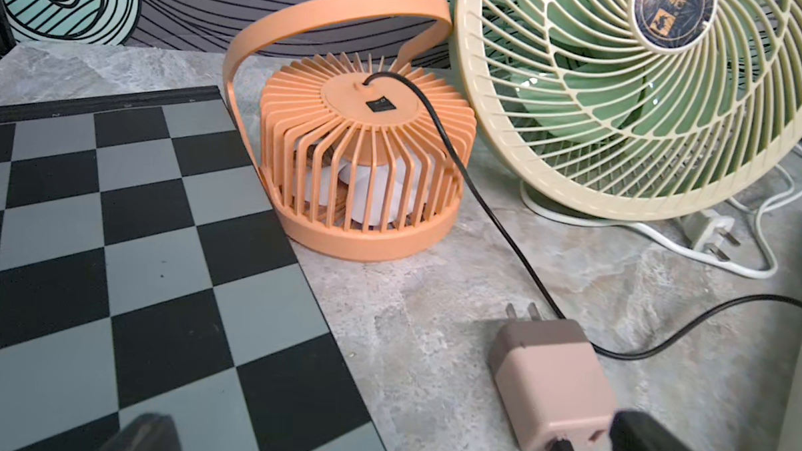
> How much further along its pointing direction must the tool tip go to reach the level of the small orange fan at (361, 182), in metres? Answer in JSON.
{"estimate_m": 0.14}
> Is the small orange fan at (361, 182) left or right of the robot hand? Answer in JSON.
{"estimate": "left"}
